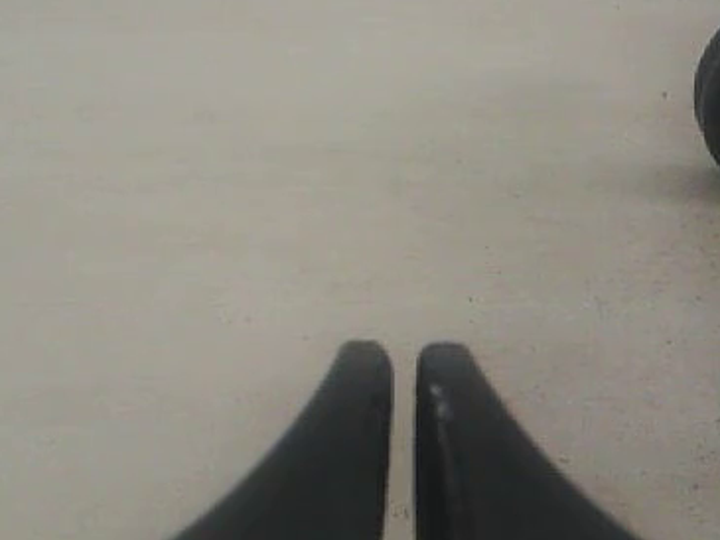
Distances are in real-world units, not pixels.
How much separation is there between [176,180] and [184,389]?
0.125m

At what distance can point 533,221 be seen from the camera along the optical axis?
410mm

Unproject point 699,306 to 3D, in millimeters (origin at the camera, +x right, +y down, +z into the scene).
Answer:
(130, 14, 368)

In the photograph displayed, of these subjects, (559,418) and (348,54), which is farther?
(348,54)

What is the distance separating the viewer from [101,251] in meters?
0.402

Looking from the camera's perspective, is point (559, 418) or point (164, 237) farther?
point (164, 237)

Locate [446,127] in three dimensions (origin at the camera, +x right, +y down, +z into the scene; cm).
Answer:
(4.2, -6.9, 46.6)

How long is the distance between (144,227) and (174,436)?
0.114m

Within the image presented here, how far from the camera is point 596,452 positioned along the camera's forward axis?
31.8 cm

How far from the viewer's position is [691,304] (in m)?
0.369

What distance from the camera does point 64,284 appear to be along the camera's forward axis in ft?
1.269

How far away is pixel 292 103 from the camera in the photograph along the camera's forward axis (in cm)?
48.6

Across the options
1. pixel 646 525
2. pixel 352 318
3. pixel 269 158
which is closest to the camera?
pixel 646 525

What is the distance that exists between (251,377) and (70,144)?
17.8 cm

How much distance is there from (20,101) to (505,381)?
29.3 cm

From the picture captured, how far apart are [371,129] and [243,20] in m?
0.138

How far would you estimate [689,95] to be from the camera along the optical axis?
484 mm

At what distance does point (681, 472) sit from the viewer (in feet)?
1.021

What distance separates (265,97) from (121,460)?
0.738 ft

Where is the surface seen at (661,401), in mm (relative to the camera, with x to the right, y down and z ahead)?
(103, 45, 333)

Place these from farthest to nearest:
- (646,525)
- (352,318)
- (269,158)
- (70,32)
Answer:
(70,32) > (269,158) > (352,318) > (646,525)

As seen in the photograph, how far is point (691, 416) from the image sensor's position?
0.327 metres
